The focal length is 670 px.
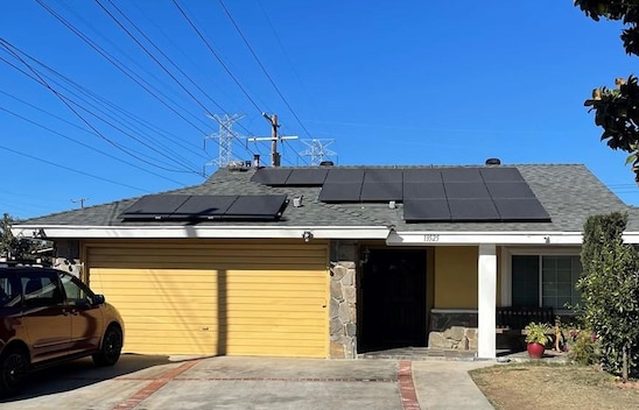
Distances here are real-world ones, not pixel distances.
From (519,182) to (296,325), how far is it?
633 cm

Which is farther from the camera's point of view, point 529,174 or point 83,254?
point 529,174

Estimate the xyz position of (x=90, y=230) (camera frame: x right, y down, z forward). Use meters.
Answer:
(-4.49, 0.49, 13.07)

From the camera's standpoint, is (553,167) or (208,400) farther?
(553,167)

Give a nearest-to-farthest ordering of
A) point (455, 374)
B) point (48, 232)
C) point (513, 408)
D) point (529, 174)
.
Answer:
point (513, 408)
point (455, 374)
point (48, 232)
point (529, 174)

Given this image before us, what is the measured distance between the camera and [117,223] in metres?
13.4

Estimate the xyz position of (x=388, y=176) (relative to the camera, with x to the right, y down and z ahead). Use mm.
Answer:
(1715, -707, 16581)

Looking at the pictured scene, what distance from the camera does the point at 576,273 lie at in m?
14.1

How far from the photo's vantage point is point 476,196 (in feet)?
47.9

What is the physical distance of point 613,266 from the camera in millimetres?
10194

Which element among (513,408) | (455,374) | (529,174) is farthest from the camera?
(529,174)

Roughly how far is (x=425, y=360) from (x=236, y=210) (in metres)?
4.67

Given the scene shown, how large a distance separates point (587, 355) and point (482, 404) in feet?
12.8

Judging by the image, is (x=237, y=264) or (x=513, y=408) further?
(x=237, y=264)

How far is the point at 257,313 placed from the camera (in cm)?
1338

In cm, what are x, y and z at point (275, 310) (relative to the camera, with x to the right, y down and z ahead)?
(-87, 209, 1332)

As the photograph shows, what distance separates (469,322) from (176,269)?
6.14m

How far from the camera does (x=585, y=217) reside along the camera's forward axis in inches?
524

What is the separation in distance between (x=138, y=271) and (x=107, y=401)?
195 inches

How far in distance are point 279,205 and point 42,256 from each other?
7.66 meters

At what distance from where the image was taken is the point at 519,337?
45.6ft

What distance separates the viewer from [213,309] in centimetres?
1347

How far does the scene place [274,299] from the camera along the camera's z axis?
43.8 feet
